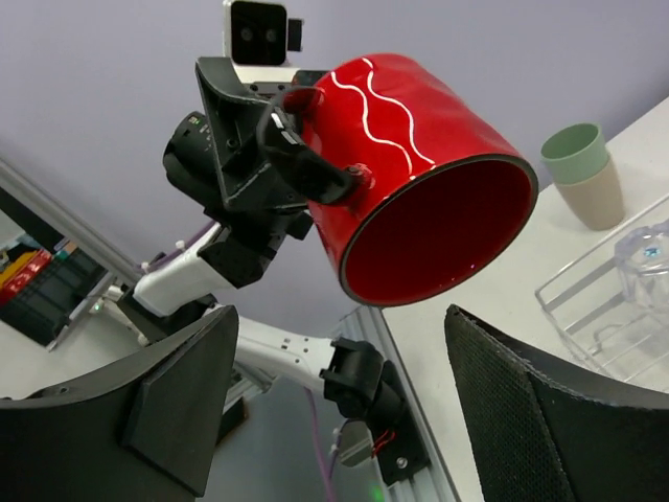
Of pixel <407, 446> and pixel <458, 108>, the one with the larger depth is pixel <407, 446>.
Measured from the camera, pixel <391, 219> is 20 cm away.
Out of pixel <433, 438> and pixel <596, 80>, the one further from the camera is pixel <596, 80>.
